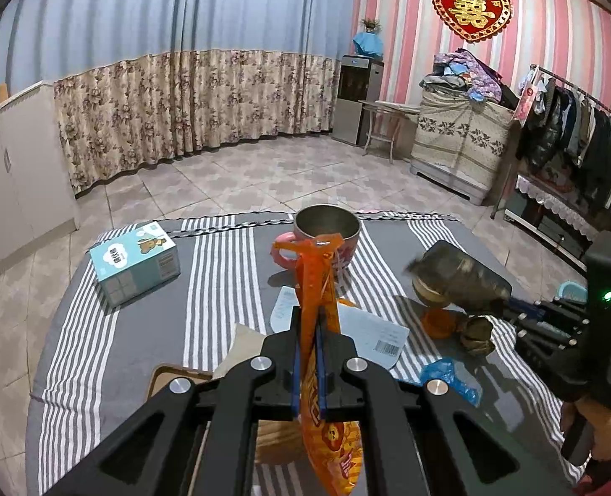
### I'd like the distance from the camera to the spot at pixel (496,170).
Roughly 1.60 meters.

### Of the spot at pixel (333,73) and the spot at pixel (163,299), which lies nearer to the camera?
the spot at pixel (163,299)

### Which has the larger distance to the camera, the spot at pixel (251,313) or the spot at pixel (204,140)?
It's the spot at pixel (204,140).

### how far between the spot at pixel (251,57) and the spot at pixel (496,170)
2.32 meters

